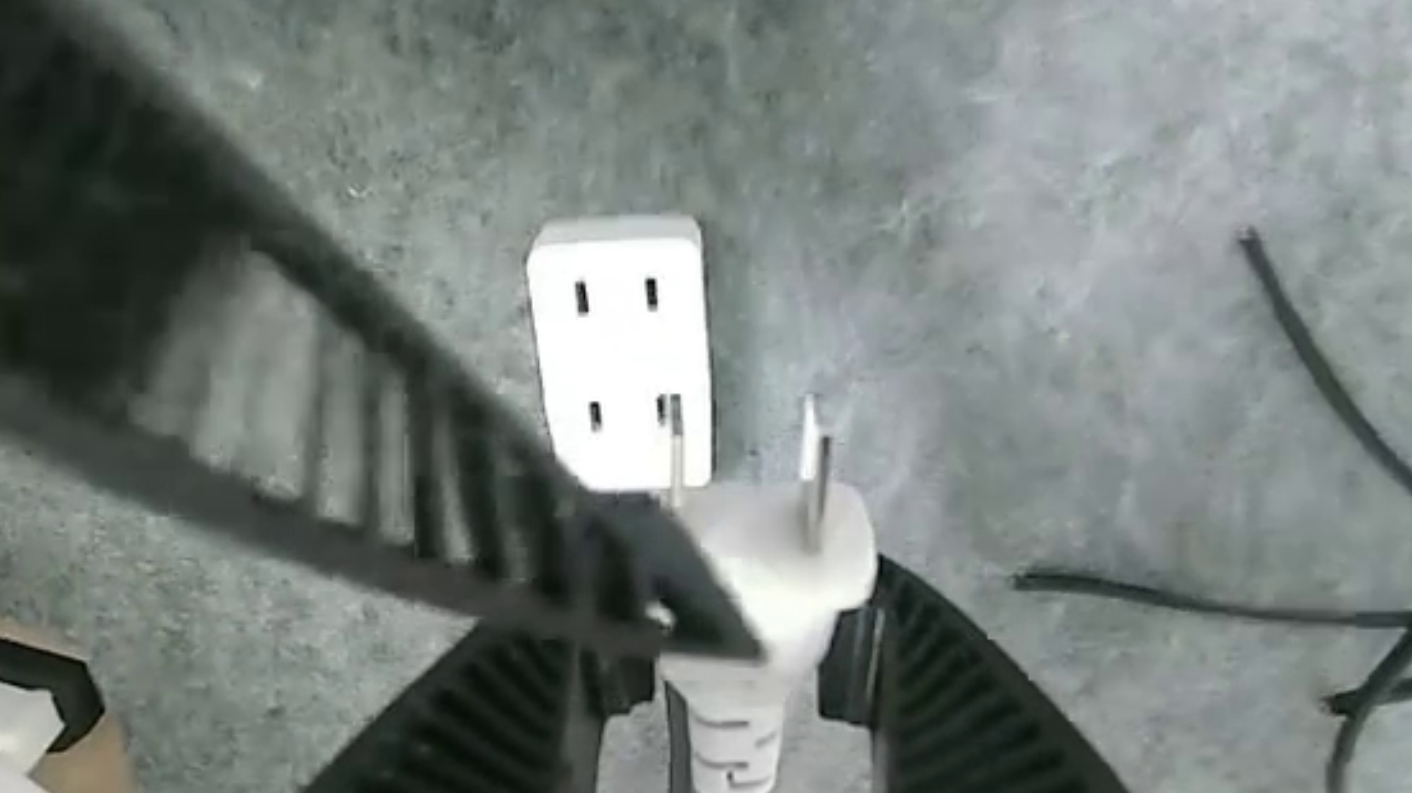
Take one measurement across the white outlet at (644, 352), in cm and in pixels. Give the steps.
Actual size ~ 2.9 cm
Endpoints: (538, 360), (707, 348)
Size in the image = sqrt((707 - 538)**2 + (360 - 348)**2) = 169 px
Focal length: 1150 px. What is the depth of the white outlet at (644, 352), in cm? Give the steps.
Distance = focal length * actual size / size in the image = 1150 * 2.9 / 169 = 19.7 cm
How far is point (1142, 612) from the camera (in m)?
0.255
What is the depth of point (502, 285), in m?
0.214
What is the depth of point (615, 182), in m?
0.209
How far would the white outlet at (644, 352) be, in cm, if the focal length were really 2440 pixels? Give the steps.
Distance = focal length * actual size / size in the image = 2440 * 2.9 / 169 = 41.9 cm
